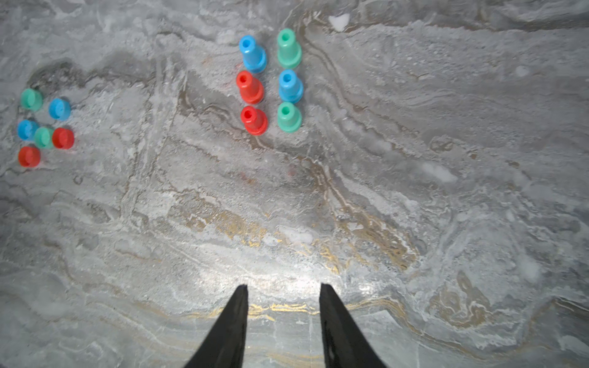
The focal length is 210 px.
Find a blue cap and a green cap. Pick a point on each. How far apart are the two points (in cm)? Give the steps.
Blue cap: at (252, 51), depth ≈ 20.4 cm
Green cap: at (289, 114), depth ≈ 19.4 cm
Difference in the image plane ≈ 7.1 cm
Depth difference = 20.4 − 19.4 = 1.0 cm
Total distance = √(difference in the image plane² + depth difference²) = √(7.1² + 1.0²) = 7.2 cm
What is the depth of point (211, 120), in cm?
24.4
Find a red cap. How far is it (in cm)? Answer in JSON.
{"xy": [250, 87], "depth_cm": 20.5}
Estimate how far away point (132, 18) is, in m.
0.264
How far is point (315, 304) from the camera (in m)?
0.221
